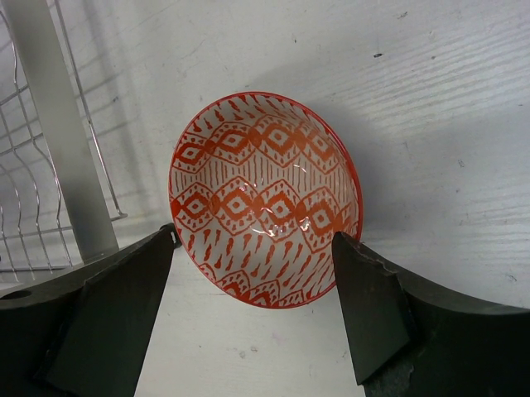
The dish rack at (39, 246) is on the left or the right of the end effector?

left

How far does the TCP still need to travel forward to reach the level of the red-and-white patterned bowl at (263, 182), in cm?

7 centimeters

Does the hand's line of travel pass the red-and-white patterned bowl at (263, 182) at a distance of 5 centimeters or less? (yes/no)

yes

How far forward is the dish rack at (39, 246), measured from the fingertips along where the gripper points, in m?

0.13 meters

